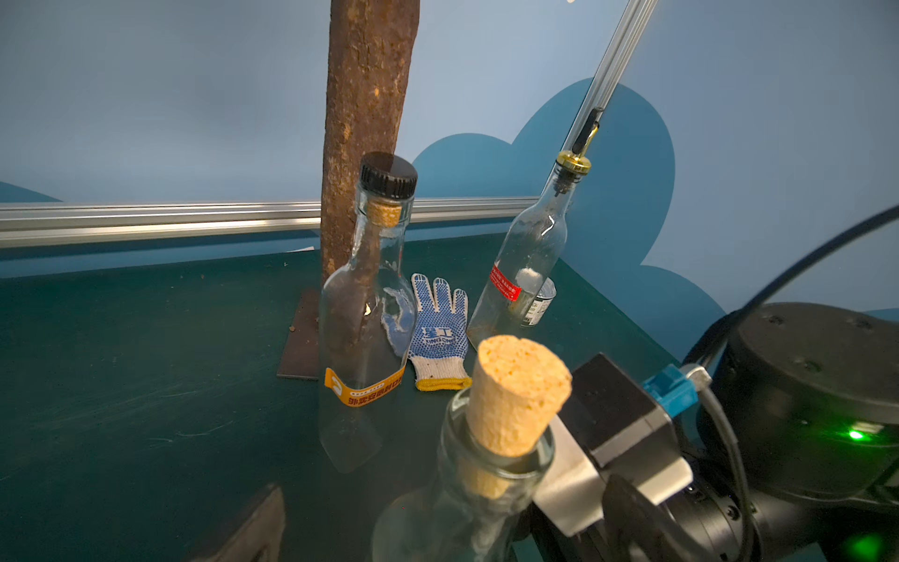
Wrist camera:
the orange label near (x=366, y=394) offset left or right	Left: 54 mm
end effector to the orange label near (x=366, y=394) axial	109 mm
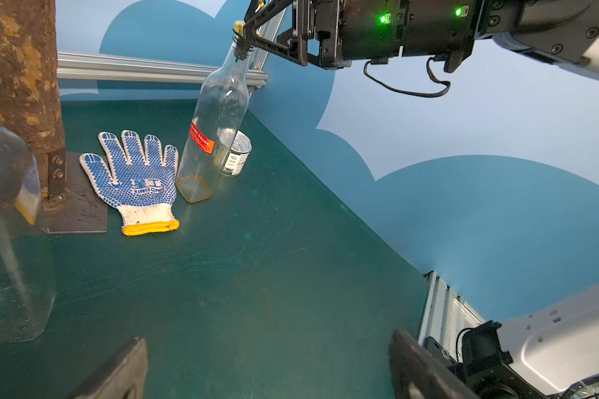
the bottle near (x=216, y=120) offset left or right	Left: 71 mm
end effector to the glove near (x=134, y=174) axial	300 mm
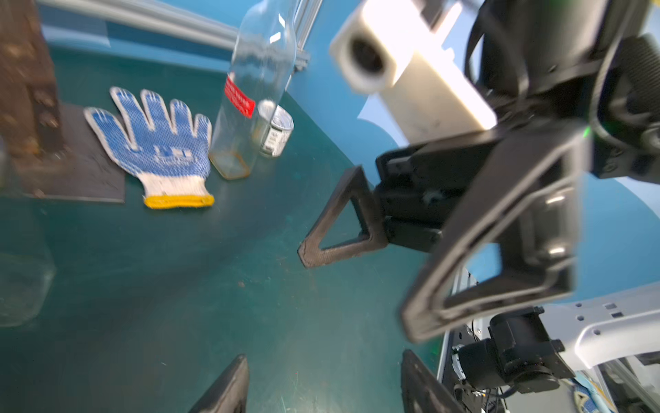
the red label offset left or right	Left: 102 mm
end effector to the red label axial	247 mm
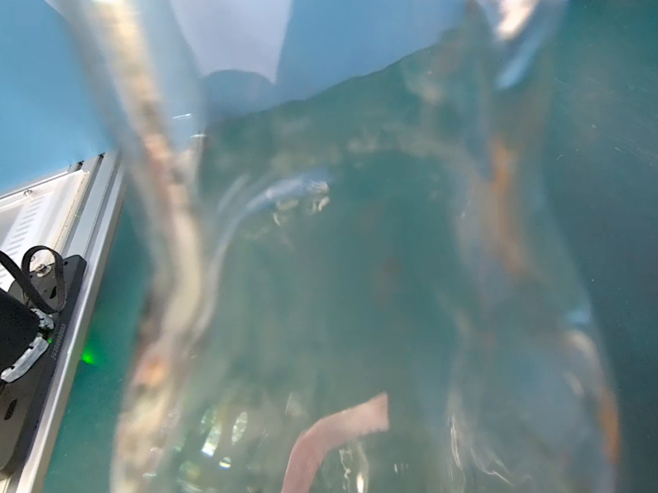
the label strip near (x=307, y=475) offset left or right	Left: 46 mm
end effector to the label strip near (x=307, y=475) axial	94 mm
